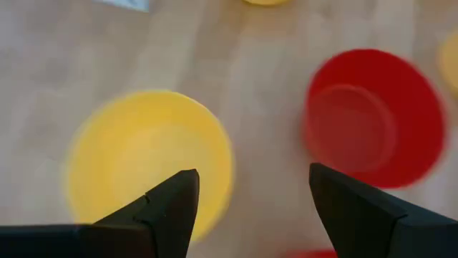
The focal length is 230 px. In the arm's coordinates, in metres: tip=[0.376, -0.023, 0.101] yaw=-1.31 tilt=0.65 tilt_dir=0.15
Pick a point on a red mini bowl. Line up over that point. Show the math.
Red mini bowl: pixel (372, 117)
Going straight down, the gripper lands at: (233, 186)
Offset right in the image ~ 0.139 m
Offset up in the image ~ 0.065 m
Image right, in the arm's axes = (cos(yaw), sin(yaw)) = (cos(-1.31), sin(-1.31)) = (0.258, -0.966)
Image up, in the arm's axes = (-sin(yaw), cos(yaw)) = (0.966, 0.258)
Move = offset right * image right + offset up * image up = 0.139 * (0.258, -0.966) + 0.065 * (0.966, 0.258) = (0.099, -0.118) m
New position = tip + move = (0.376, -0.023) + (0.099, -0.118) = (0.475, -0.141) m
Length of the move = sqrt(0.099**2 + (-0.118)**2) = 0.154 m
Already lined up (within 0.02 m)? 0.154 >= 0.02, so no
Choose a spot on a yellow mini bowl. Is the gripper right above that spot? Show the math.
Yellow mini bowl: pixel (146, 161)
Going straight down, the gripper lands at: (233, 186)
Offset right in the image ~ -0.079 m
Offset up in the image ~ 0.022 m
Image right, in the arm's axes = (cos(yaw), sin(yaw)) = (cos(-1.31), sin(-1.31)) = (0.258, -0.966)
Image up, in the arm's axes = (-sin(yaw), cos(yaw)) = (0.966, 0.258)
Move = offset right * image right + offset up * image up = -0.079 * (0.258, -0.966) + 0.022 * (0.966, 0.258) = (0.001, 0.082) m
New position = tip + move = (0.376, -0.023) + (0.001, 0.082) = (0.377, 0.059) m
Length of the move = sqrt(0.001**2 + 0.082**2) = 0.082 m
Lined up (within 0.02 m)? 0.082 >= 0.02, so no
